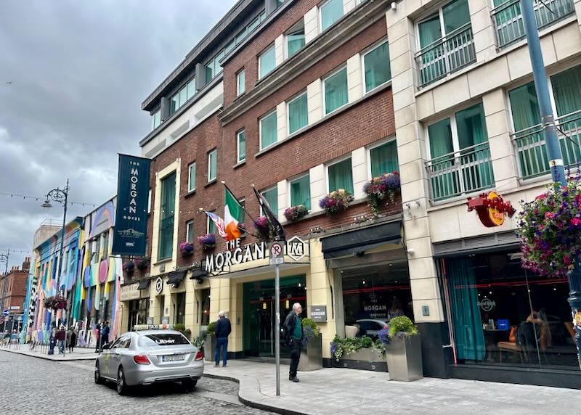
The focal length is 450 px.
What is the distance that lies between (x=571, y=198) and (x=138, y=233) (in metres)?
24.7

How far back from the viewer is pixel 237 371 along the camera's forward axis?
46.9 ft

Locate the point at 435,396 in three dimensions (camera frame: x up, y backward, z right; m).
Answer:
(-3.64, -8.66, 2.79)

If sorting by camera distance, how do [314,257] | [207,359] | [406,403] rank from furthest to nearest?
[207,359] → [314,257] → [406,403]

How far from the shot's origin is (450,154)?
37.8 ft

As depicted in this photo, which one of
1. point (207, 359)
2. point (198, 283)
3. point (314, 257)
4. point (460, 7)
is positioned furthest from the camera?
point (198, 283)

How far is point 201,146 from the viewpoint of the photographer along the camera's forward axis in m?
23.6

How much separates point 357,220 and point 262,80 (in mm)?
8427

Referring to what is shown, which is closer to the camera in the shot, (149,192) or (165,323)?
(165,323)

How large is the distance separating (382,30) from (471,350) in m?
9.66

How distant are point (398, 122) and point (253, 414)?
8.53 meters

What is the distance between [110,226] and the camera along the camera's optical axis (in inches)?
1346

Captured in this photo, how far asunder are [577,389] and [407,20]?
10.2m

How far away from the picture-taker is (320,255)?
14758 mm

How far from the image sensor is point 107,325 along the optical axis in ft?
89.0

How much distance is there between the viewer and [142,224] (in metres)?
27.1

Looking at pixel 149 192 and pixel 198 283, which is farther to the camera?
pixel 149 192

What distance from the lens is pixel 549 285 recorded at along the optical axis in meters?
9.51

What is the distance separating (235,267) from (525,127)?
36.1 feet

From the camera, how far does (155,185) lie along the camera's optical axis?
2797 centimetres

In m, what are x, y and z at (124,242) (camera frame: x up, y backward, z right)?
(-2.04, -26.08, -9.61)

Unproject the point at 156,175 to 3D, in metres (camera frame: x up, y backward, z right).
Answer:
(2.01, -28.03, -8.34)

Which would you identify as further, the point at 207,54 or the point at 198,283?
the point at 207,54
